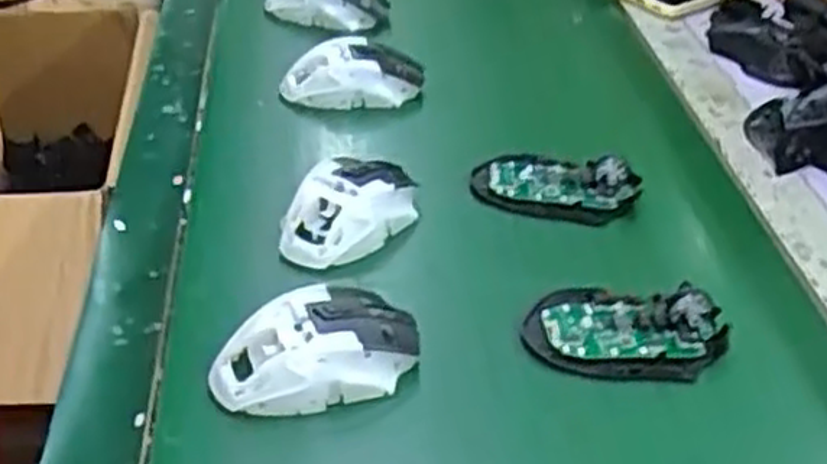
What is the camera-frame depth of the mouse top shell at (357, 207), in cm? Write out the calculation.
Edge pixels: (284, 214), (419, 214)
Physical span parallel to the image plane ≈ 9.2 cm
Span in pixels = 419 - 284 = 135 px
Focal length ≈ 990 px
Depth = focal length · physical span / span in pixels = 990 · 9.2 / 135 = 67.5 cm
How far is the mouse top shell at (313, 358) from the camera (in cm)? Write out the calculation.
Edge pixels: (207, 375), (417, 326)
Physical span parallel to the image plane ≈ 12.0 cm
Span in pixels = √((417 - 207)² + (375 - 326)²) = 216 px
Depth = focal length · physical span / span in pixels = 990 · 12.0 / 216 = 55.0 cm
